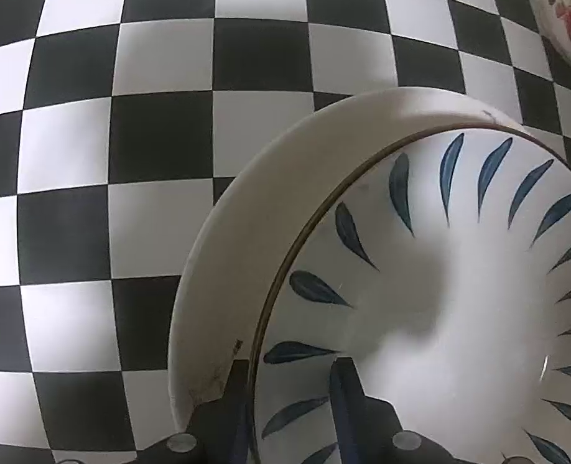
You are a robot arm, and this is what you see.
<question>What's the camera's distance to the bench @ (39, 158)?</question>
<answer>approx. 0.159 meters</answer>
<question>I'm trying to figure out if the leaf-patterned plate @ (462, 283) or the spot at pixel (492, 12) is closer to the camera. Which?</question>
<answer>the leaf-patterned plate @ (462, 283)</answer>
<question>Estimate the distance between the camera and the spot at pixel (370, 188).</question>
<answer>approx. 0.142 meters</answer>
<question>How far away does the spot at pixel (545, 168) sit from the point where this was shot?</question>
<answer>approx. 0.156 meters</answer>
